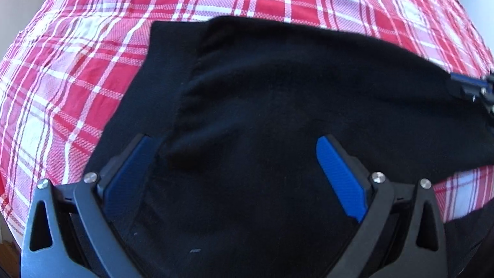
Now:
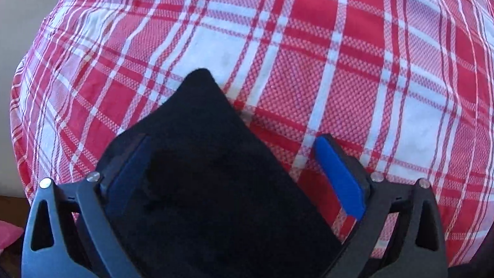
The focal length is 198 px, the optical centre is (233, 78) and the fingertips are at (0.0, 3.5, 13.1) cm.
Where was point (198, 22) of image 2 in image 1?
[189, 18]
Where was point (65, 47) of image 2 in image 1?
[54, 47]
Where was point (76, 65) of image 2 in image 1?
[72, 58]
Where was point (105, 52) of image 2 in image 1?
[105, 44]
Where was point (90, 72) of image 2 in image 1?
[89, 62]
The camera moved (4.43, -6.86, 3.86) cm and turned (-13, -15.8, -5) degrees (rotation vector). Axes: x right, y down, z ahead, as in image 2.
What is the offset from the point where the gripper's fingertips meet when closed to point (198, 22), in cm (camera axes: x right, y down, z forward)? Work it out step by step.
Same point in image 1: (189, 18)
Lens distortion: small
With the camera's turn undone = (189, 18) rotated by (13, 15.8, 5) degrees = (251, -36)
Shift in y = -36 − 22 = -58 px
Pixels from centre = -36 − 78 = -114 px
Depth = (focal length × move down − pixels from centre × move ahead) ÷ shift = (198 × (-6.86) − (-114) × 3.86) ÷ (-58) = (-1358.28 − (-440.04)) ÷ (-58) = -918.24 ÷ (-58) = 15.8 cm
Right of the camera ≈ -3.0 cm
Down from the camera ≈ -4.7 cm
From the fingertips = (right, down, depth) − fingertips = (-3.0, -4.7, 15.8) − (0.0, 3.5, 13.1) = (-3.0, -8.2, 2.7) cm
Between the fingers? no
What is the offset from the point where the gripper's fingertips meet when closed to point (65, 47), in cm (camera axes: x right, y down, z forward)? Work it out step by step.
Same point in image 1: (54, 47)
Lens distortion: large, but it mostly cancels out here
With the camera's turn undone = (54, 47) rotated by (13, 15.8, 5) degrees = (132, -3)
Shift in x = 132 − 65 = 67 px
Pixels from centre = 132 − 233 = -101 px
Depth = (focal length × move right − pixels from centre × move ahead) ÷ shift = (198 × 4.43 − (-101) × 3.86) ÷ 67 = (877.14 − (-389.86)) ÷ 67 = 1267 ÷ 67 = 18.9 cm
Right of the camera ≈ -22.5 cm
Down from the camera ≈ -4.2 cm
From the fingertips = (right, down, depth) − fingertips = (-22.5, -4.2, 18.9) − (0.0, 3.5, 13.1) = (-22.5, -7.7, 5.8) cm
Between the fingers? no
